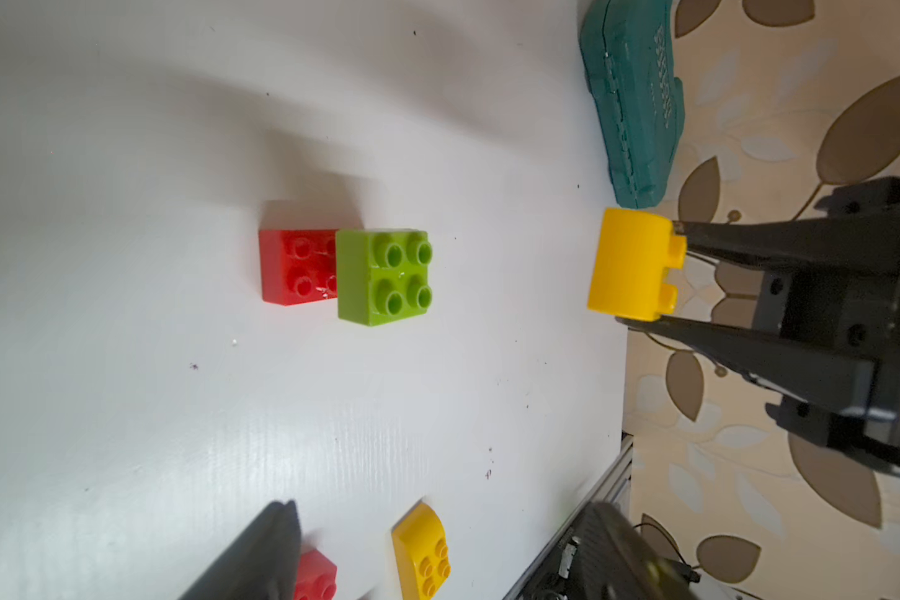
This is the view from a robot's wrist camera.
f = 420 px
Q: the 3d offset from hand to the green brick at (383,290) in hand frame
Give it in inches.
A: Left: 0.8 inches, up: 0.7 inches and forward: 2.9 inches
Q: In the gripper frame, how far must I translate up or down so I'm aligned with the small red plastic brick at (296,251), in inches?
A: Up: 0.7 inches
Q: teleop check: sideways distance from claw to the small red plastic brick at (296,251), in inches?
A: Left: 2.6 inches
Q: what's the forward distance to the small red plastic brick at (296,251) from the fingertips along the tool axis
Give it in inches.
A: 4.4 inches
